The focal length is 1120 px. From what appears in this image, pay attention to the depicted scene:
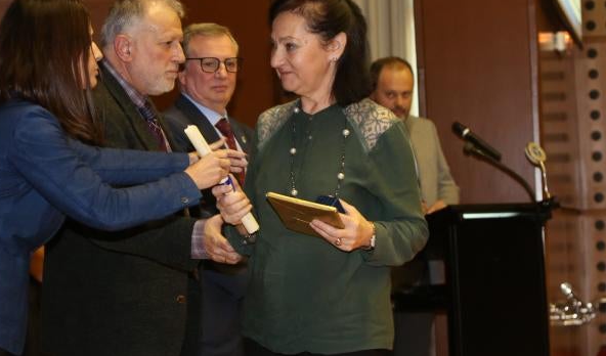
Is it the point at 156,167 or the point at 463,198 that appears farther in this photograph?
the point at 463,198

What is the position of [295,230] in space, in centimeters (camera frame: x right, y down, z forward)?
(-2, 13, 279)

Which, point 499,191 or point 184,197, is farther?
point 499,191

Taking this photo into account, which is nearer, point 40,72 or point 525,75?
point 40,72

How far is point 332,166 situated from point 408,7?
3350mm

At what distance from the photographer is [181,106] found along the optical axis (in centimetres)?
411

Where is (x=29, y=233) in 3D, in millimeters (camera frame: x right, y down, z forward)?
(-615, 125, 2501)

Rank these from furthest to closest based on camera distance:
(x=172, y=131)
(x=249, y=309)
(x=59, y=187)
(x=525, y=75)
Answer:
(x=525, y=75) > (x=172, y=131) > (x=249, y=309) > (x=59, y=187)

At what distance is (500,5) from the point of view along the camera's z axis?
19.6 ft

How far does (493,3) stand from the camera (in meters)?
5.98

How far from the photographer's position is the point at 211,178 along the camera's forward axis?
279 centimetres

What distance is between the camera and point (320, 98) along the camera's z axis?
10.0ft

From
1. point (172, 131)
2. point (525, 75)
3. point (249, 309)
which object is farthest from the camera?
point (525, 75)

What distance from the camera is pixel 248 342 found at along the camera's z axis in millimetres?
2946

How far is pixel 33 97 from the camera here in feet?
8.26

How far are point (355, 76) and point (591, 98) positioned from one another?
4512 mm

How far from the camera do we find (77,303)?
9.71ft

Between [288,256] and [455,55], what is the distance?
3328 mm

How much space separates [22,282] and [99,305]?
0.45 m

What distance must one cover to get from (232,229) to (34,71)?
30.1 inches

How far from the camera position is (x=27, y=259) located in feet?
8.30

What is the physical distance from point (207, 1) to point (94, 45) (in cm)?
282

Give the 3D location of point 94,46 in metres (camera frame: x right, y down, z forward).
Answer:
(-0.55, -0.35, 2.96)
